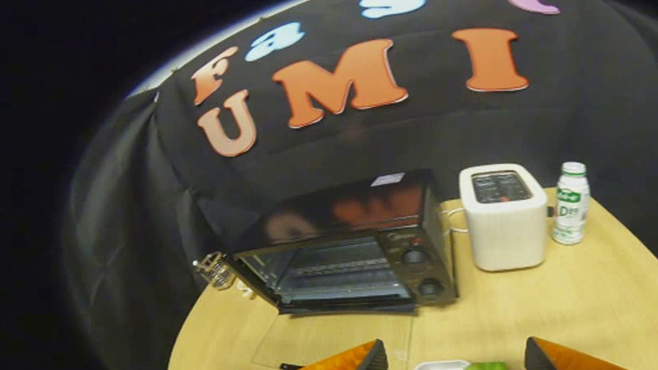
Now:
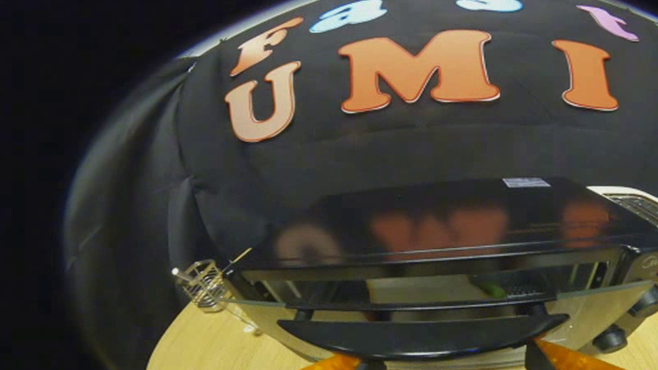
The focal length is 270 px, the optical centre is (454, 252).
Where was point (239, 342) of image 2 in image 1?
[240, 307]
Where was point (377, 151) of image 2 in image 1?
[325, 154]
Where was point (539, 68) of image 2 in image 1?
[442, 63]
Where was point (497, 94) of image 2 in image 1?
[405, 94]
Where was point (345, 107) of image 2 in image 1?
[291, 124]
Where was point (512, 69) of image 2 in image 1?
[416, 69]
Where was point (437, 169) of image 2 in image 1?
[371, 162]
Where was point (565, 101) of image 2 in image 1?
[470, 88]
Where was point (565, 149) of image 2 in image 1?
[477, 131]
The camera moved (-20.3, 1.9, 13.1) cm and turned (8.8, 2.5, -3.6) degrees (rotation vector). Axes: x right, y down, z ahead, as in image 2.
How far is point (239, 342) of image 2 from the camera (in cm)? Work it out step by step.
In image 1: (240, 307)
Lens distortion: too large to triangulate
Depth by eye ~ 31.3 cm
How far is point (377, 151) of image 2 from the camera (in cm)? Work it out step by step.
In image 1: (325, 154)
Lens distortion: too large to triangulate
Depth by eye ~ 54.3 cm
